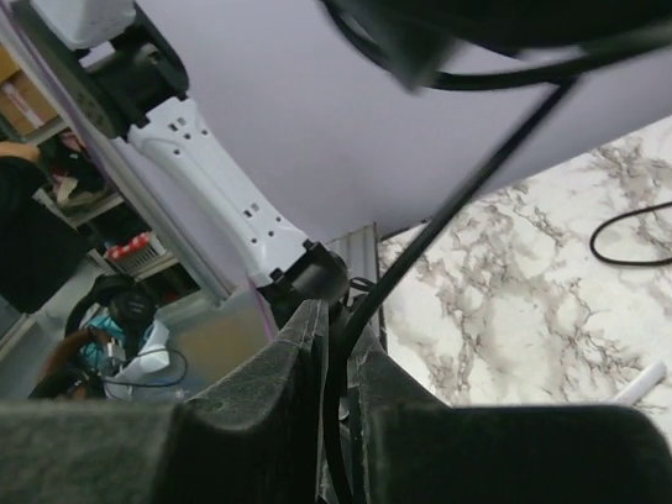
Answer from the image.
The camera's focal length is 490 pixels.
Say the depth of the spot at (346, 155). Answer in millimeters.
754
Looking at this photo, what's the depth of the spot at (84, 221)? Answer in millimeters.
2431
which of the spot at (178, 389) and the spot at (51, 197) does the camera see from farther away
spot at (51, 197)
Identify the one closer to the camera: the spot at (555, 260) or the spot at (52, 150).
spot at (555, 260)
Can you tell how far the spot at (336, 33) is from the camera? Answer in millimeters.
660
